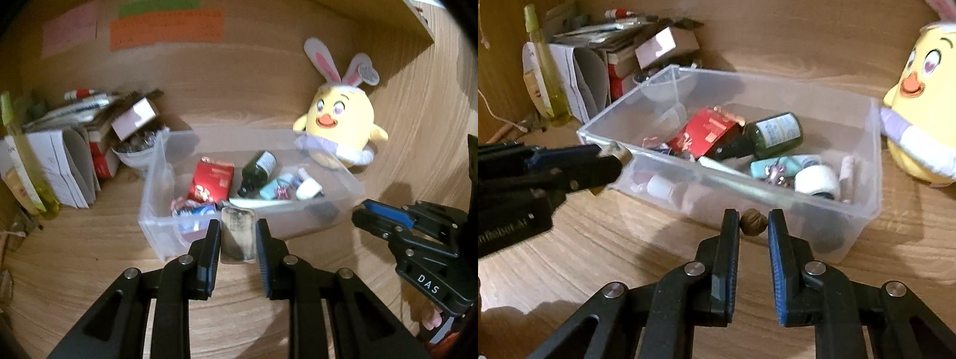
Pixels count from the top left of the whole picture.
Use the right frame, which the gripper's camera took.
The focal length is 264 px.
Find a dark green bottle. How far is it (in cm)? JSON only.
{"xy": [777, 135], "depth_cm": 26.7}
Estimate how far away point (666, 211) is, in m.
0.240
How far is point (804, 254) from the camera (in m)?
0.091
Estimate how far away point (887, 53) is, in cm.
31.0
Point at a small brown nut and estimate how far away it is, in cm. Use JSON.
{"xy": [754, 222], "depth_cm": 12.7}
